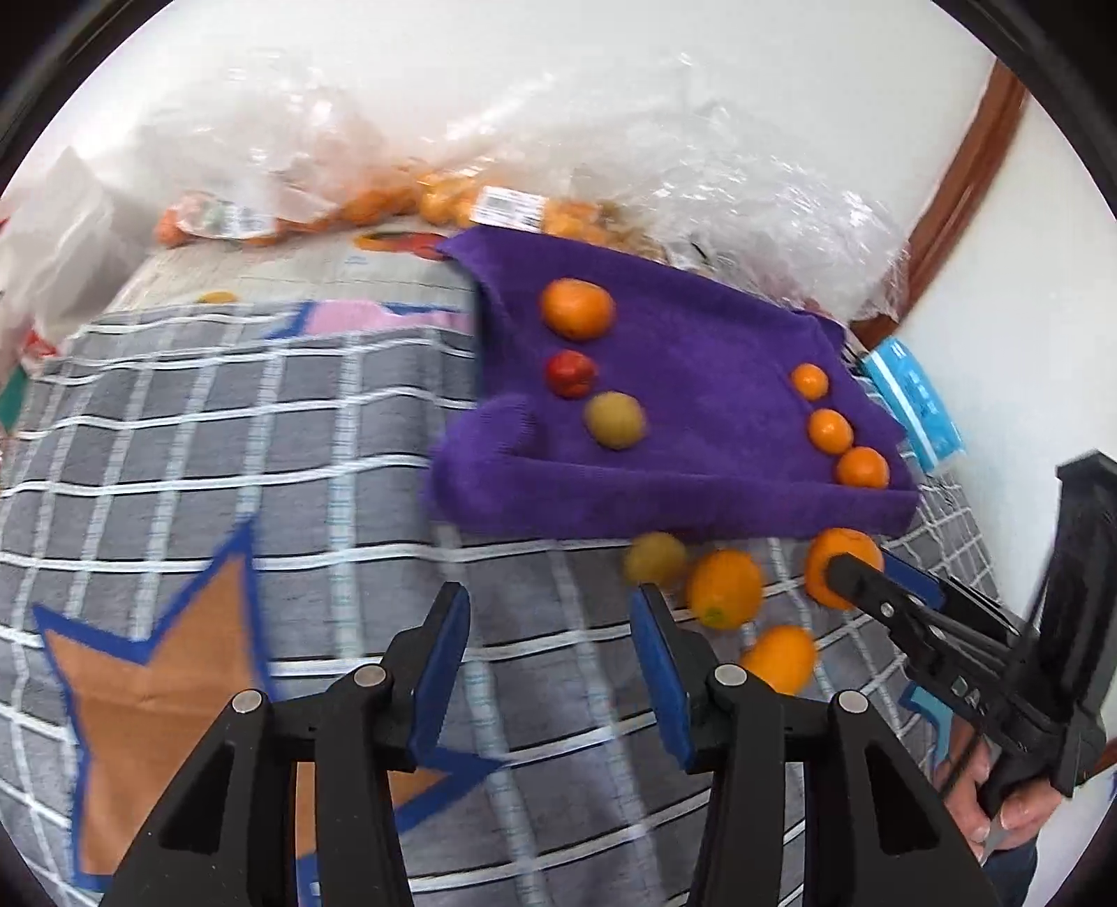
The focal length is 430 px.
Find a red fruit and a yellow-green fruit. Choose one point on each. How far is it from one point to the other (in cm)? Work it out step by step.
Red fruit: pixel (572, 372), depth ≈ 20.6 cm
Yellow-green fruit: pixel (614, 417), depth ≈ 19.3 cm
Difference across the image ≈ 3.1 cm
Depth difference = 20.6 − 19.3 = 1.3 cm
Straight-line distance = √(difference across the image² + depth difference²) = √(3.1² + 1.3²) = 3.4 cm
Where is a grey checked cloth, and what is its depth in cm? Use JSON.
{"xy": [579, 829], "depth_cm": 10.6}
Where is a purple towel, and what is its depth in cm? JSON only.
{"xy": [727, 461], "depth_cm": 23.0}
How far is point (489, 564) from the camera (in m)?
0.159
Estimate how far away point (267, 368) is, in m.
0.177
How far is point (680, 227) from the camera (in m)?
0.317
